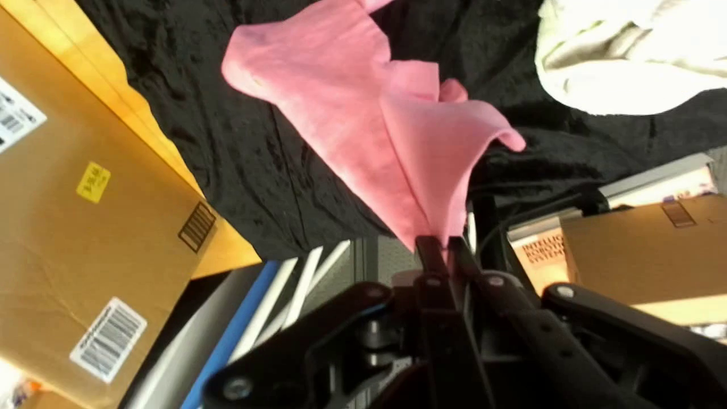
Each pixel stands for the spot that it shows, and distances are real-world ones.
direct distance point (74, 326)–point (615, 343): 47.6 centimetres
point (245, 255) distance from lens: 70.2 centimetres
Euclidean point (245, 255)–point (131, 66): 33.3 centimetres
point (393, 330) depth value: 12.1 centimetres
